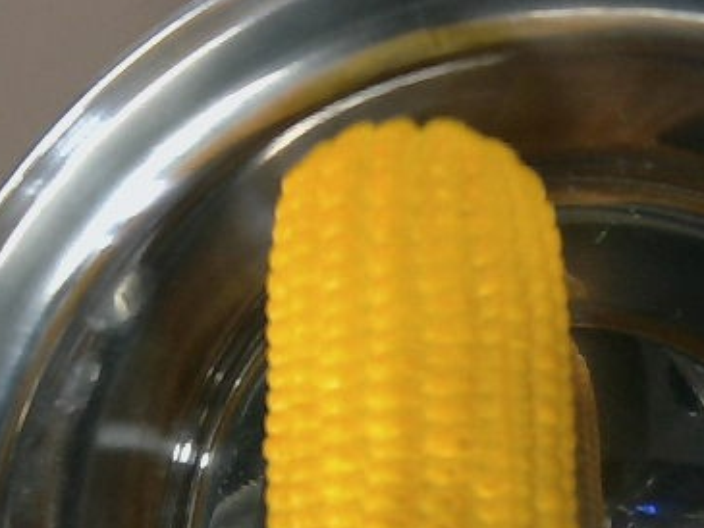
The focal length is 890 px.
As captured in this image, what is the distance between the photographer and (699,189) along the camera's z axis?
7.49 inches

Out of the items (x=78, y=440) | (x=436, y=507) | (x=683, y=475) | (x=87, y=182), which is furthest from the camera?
(x=683, y=475)

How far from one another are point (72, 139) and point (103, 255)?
0.024 metres

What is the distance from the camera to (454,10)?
157 mm

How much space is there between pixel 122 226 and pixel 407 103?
6.0 cm

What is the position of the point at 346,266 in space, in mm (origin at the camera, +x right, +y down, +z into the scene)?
(-1, 1, 146)

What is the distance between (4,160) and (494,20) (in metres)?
0.235

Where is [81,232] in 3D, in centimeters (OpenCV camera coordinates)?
(-5.1, -0.6, 16.8)

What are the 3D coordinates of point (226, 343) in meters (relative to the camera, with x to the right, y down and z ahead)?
(-0.031, 0.020, 0.217)

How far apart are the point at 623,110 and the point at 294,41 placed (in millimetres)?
65

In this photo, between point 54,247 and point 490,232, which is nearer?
point 490,232

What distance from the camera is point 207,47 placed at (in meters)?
0.158

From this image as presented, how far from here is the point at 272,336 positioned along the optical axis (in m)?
0.151

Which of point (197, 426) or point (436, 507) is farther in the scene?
point (197, 426)

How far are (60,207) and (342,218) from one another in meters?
0.055

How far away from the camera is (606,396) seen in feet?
0.736

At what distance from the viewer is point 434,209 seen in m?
0.147

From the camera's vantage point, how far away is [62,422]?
184 millimetres

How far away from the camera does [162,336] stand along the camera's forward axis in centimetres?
20.0

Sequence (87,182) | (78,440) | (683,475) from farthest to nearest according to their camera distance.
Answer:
(683,475), (78,440), (87,182)

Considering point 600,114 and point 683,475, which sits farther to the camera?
point 683,475

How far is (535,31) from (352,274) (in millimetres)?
55

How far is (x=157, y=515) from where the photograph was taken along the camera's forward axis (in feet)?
0.704
